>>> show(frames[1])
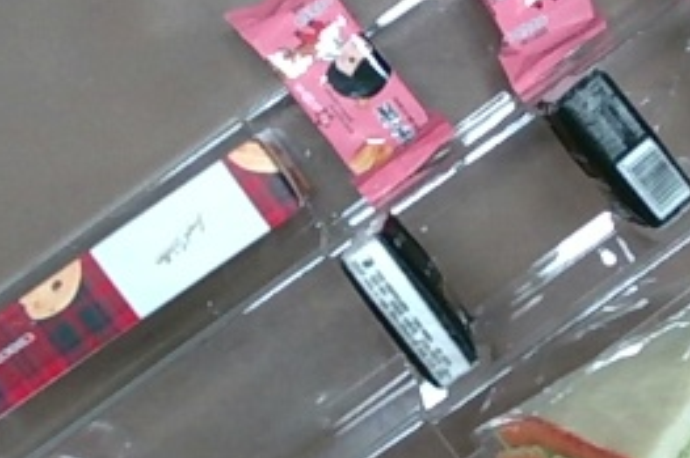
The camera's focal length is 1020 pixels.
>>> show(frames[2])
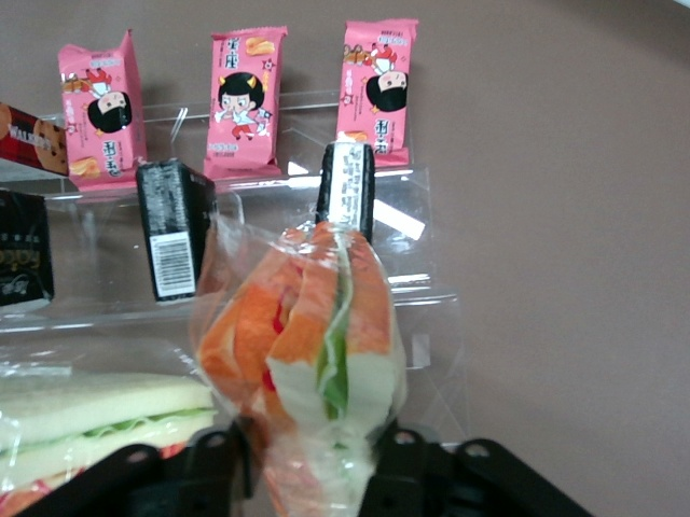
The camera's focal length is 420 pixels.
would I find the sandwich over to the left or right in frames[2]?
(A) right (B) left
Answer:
B
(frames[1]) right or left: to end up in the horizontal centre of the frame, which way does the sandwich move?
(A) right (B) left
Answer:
B
